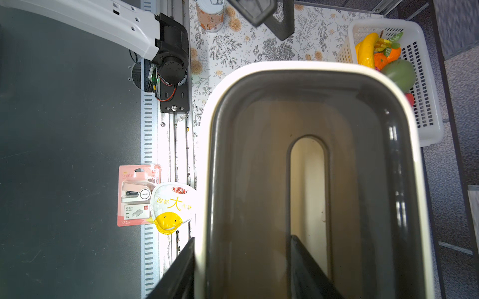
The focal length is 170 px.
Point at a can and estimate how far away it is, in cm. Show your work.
Location: (207, 16)
Opposite edges: (197, 16), (223, 16)
Apparent size = 223 - 197 = 26 px
Physical size ≈ 6.9 cm
Depth = focal length × physical size / apparent size = 170 × 6.9 / 26 = 45.1 cm
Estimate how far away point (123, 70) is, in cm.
44.3
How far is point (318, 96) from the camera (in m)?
0.087
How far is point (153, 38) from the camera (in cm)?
30.7
